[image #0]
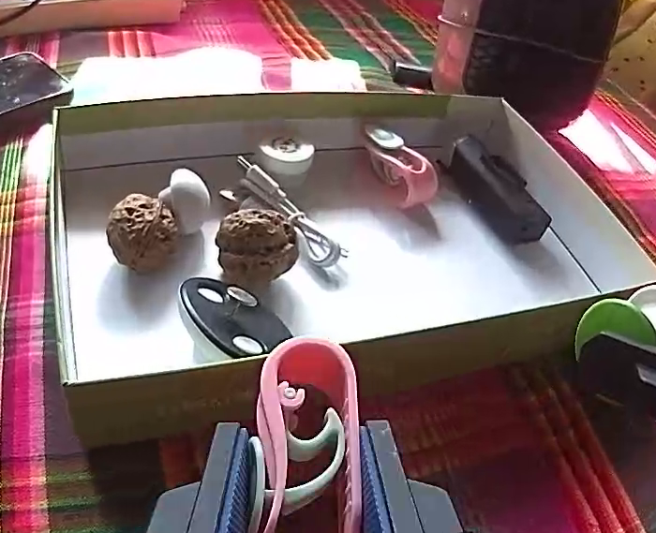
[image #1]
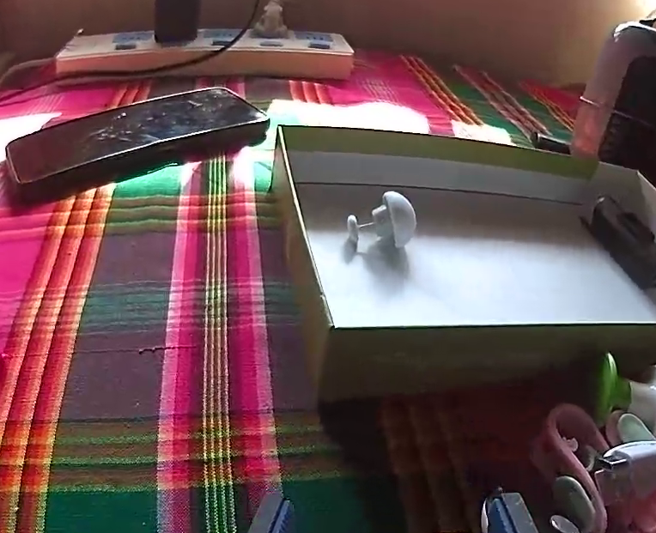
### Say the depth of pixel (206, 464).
6.0 inches

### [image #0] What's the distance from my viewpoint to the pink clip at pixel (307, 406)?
5.1 inches

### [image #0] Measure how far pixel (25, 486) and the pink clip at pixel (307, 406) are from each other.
3.7 inches

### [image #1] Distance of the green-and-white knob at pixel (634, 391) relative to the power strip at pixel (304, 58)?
14.5 inches

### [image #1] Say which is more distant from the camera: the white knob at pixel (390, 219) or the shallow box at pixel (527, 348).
the white knob

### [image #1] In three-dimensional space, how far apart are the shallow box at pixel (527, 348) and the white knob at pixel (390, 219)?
3.5 inches

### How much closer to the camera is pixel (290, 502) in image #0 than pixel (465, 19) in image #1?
18.3 inches

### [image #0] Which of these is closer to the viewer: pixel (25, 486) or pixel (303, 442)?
pixel (303, 442)

